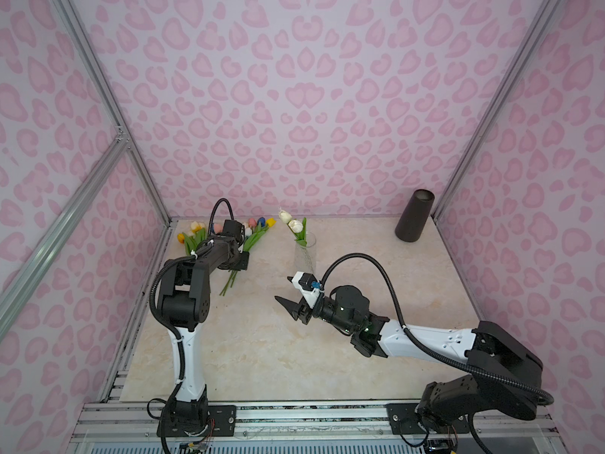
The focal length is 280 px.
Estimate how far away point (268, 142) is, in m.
0.997
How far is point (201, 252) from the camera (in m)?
0.674
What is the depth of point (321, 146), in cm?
101.5
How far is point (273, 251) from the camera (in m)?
1.115
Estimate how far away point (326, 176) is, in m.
1.112
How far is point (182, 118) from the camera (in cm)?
93.0
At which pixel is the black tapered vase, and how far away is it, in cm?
(411, 223), 110.0 cm
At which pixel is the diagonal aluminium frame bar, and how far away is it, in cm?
(82, 191), 74.6 cm
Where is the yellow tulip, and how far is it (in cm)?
(269, 223), 117.6 cm
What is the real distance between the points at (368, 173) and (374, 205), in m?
0.181
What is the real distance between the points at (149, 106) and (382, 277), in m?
0.863
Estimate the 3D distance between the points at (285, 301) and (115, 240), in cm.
61.9
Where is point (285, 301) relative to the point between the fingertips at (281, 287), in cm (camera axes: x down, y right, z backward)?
2.7, 1.0, 5.1
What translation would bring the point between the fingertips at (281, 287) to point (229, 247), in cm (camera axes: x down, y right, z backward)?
-10.6, -14.5, -2.9
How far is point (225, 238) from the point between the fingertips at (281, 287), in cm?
20.4
